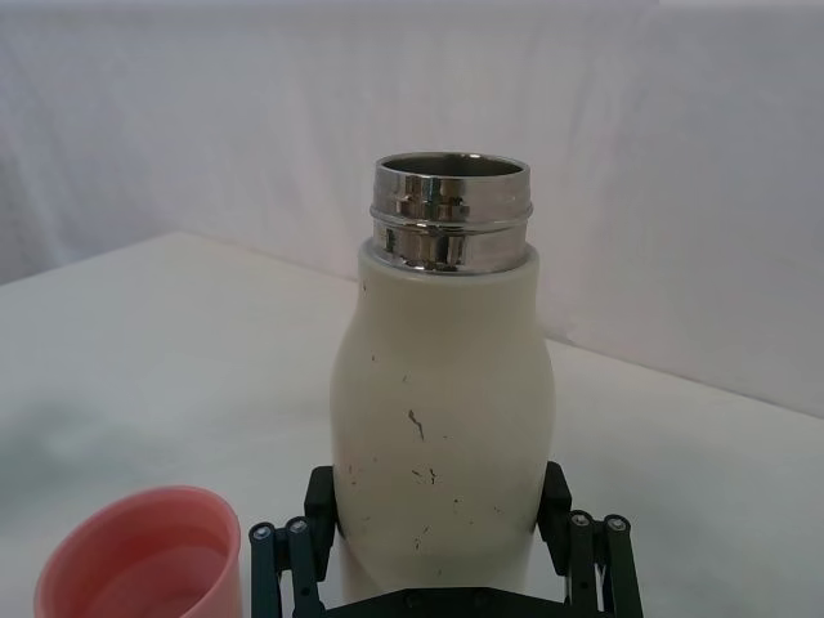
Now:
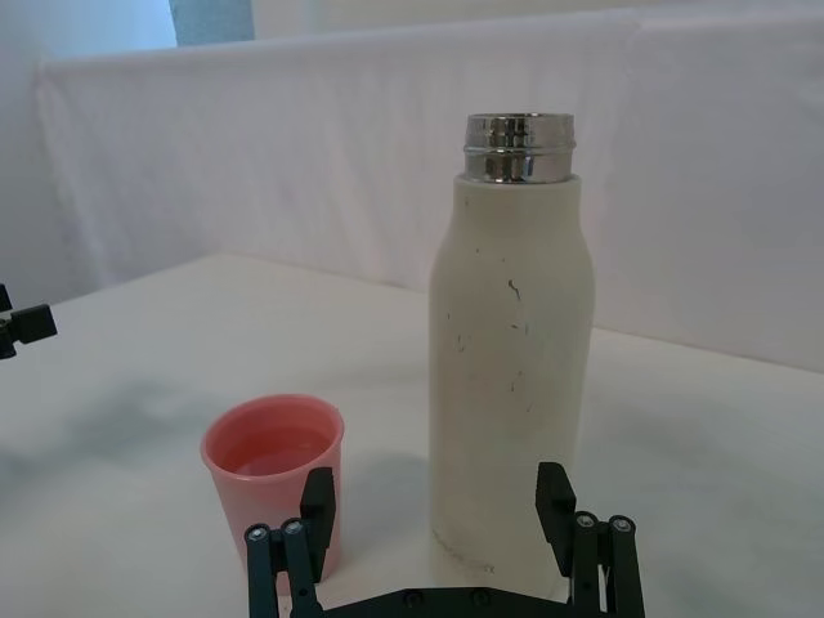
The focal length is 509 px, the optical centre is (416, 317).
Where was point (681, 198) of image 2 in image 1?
[691, 216]
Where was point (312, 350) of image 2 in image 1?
[257, 368]
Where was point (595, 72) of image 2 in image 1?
[599, 57]
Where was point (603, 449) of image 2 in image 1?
hidden
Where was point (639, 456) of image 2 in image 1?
hidden
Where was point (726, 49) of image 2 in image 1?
[763, 38]
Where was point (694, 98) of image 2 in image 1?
[717, 97]
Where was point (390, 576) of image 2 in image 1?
out of view
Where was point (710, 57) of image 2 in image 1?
[741, 47]
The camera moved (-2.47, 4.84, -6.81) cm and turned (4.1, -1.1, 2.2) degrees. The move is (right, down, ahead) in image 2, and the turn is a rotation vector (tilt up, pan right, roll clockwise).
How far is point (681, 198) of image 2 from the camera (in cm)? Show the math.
In image 1: (691, 216)
Lens distortion: small
Without the rotation = (691, 216) rotated by (-4.1, 1.1, -2.2) degrees = (697, 242)
Shift in y = 242 - 198 = 44 px
Pixels from centre = 242 - 317 = -75 px
Depth = (focal length · move down - pixels from centre · move ahead) / shift = (509 · 4.84 - (-75) · (-6.81)) / 44 = (2463.56 - 510.75) / 44 = 1952.81 / 44 = 44.4 cm
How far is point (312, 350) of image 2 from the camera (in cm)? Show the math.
In image 1: (257, 368)
Lens distortion: small
Without the rotation = (257, 368) rotated by (-4.1, 1.1, -2.2) degrees = (269, 411)
Shift in y = 411 - 350 = 61 px
Pixels from centre = 411 - 317 = 94 px
Depth = (focal length · move down - pixels from centre · move ahead) / shift = (509 · 4.84 - 94 · (-6.81)) / 61 = (2463.56 - (-640.14)) / 61 = 3103.7 / 61 = 50.9 cm
